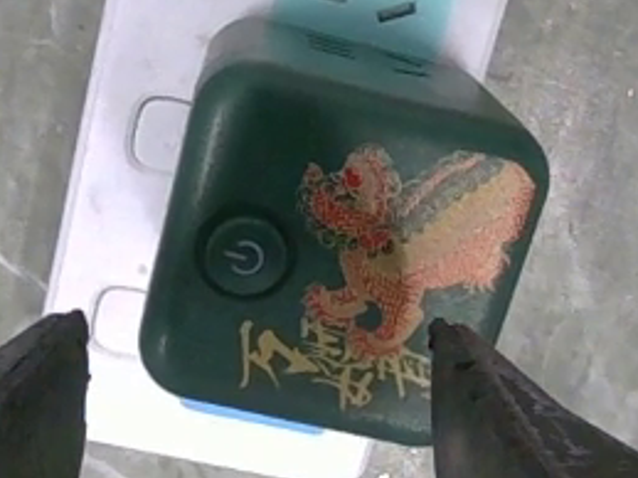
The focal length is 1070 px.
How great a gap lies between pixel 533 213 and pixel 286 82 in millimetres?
42

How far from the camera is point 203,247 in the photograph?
6.42 inches

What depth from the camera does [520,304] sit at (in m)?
0.27

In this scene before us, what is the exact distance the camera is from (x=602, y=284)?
266 mm

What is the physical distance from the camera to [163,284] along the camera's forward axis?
0.17 m

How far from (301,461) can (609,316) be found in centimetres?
8.6

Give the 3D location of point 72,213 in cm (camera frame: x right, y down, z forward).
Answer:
(-5.1, -0.5, 22.1)

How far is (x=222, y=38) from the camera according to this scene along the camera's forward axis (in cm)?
19.7

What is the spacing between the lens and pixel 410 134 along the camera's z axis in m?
0.16

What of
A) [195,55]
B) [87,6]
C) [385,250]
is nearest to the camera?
[385,250]

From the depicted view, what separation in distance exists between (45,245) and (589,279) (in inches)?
5.26

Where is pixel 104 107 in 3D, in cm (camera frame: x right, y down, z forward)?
(-4.3, -2.7, 21.5)

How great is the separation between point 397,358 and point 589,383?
120 millimetres

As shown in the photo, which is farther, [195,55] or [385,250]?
[195,55]

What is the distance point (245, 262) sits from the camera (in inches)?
6.46

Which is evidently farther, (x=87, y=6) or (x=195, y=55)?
(x=87, y=6)

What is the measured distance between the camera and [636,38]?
0.25m

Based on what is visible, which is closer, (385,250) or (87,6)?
(385,250)

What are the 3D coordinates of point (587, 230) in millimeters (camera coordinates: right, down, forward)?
(66, -2, 262)

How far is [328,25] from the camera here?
0.694 ft

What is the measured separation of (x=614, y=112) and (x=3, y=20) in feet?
0.47

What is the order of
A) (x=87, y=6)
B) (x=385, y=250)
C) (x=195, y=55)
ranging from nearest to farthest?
(x=385, y=250)
(x=195, y=55)
(x=87, y=6)
